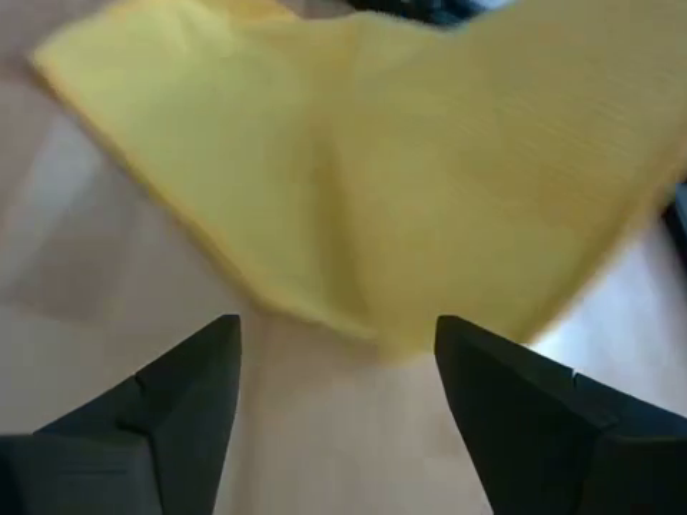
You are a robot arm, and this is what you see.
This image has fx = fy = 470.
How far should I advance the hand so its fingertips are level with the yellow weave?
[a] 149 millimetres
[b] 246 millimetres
[a]
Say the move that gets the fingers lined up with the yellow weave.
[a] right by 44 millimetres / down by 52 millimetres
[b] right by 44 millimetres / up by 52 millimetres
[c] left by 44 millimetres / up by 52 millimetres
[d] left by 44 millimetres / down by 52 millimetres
[c]
